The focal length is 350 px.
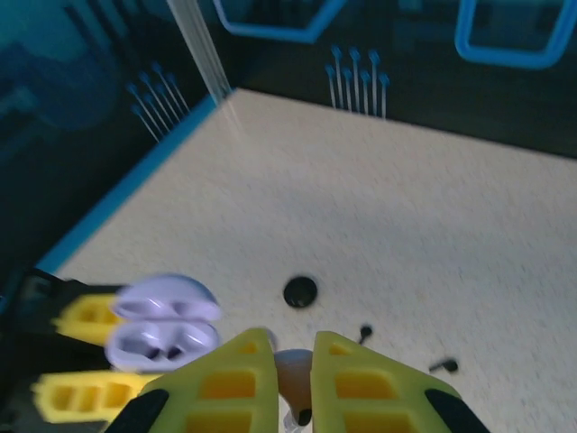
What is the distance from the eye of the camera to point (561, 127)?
52.1 cm

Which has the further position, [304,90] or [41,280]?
[304,90]

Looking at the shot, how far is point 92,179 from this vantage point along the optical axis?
28.12 inches

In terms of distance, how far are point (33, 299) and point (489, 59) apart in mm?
600

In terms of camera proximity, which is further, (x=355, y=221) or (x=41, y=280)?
(x=355, y=221)

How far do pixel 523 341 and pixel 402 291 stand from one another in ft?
0.48

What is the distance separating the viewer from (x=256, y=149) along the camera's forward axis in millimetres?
719

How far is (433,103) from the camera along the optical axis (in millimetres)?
609

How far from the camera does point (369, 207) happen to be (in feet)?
1.89

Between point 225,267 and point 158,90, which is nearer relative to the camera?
point 225,267

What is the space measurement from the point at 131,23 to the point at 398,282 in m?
0.68

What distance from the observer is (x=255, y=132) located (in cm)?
75.3

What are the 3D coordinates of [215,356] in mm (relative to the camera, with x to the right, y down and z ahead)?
(-16, 30, 76)

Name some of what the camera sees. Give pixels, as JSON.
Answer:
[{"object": "pale lilac earbud", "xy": [294, 379]}]

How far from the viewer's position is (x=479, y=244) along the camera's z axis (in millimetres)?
498

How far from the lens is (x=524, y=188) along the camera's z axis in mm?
535

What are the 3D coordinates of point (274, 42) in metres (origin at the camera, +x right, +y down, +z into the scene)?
(-0.031, -0.355, 0.703)

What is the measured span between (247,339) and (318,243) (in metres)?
0.48
